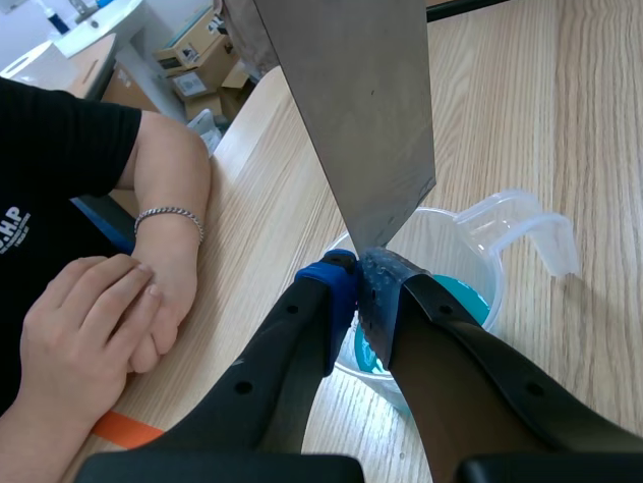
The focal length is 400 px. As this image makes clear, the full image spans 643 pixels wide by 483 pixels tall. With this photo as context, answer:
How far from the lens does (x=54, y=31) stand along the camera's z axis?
185.6cm

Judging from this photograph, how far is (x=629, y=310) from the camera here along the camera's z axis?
0.214 metres

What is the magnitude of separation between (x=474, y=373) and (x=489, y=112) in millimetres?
343

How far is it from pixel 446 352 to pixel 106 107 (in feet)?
1.752

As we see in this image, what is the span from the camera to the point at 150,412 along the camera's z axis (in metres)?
0.311

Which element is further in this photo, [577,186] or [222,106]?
[222,106]

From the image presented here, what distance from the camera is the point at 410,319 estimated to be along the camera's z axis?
9.2 centimetres

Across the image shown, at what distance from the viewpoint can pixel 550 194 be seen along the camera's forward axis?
0.280 metres

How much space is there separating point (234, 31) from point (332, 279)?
1.148 meters

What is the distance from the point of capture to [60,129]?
455 millimetres

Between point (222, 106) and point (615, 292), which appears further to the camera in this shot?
point (222, 106)

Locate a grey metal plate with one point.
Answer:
(353, 99)

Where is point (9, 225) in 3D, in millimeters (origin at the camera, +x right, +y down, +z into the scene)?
(-340, -17, 435)

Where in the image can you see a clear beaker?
[516,215]

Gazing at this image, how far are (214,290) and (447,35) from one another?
392 mm

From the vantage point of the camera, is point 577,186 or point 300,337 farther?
point 577,186

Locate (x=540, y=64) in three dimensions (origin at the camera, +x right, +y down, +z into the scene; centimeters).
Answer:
(20.4, -16.5, 37.0)

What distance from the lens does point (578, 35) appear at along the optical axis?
14.71 inches

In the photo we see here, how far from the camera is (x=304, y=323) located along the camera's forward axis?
0.274 ft
